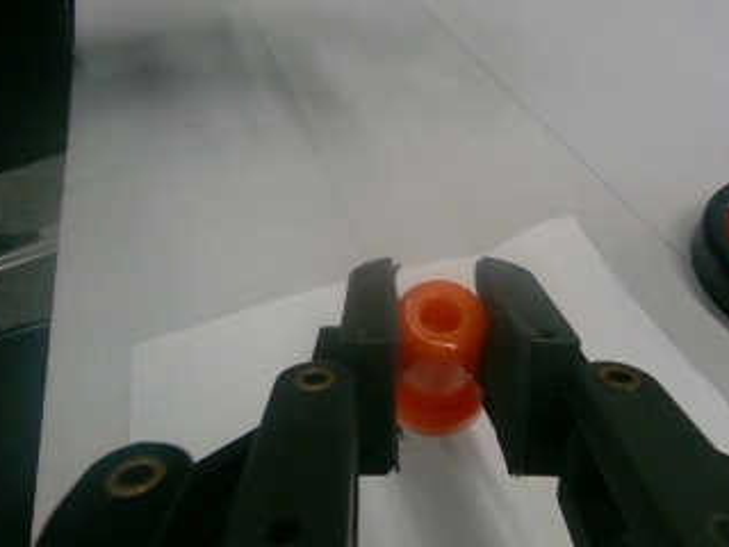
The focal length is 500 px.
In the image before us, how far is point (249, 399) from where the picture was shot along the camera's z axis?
0.472ft

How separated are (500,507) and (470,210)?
0.100 metres

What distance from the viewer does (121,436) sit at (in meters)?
0.143

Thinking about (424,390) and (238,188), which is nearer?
(424,390)

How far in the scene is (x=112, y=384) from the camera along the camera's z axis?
0.508 feet

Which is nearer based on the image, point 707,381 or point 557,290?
point 707,381

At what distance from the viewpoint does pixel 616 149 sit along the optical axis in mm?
187

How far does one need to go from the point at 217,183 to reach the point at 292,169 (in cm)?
3.1

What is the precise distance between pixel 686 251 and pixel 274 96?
19.0 centimetres

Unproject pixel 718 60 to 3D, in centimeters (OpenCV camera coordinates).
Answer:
(16.1, -9.7, 21.4)

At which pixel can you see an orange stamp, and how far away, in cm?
[438, 361], 8.6 cm

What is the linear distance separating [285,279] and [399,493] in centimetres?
8.0

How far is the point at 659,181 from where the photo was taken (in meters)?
0.174

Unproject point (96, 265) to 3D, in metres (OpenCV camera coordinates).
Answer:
(-0.098, -0.003, 0.188)

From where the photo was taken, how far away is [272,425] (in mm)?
57

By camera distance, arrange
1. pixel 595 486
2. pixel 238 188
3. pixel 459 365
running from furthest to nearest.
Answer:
pixel 238 188, pixel 459 365, pixel 595 486

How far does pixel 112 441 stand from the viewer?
0.143 metres

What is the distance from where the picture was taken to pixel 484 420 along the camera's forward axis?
0.423 ft
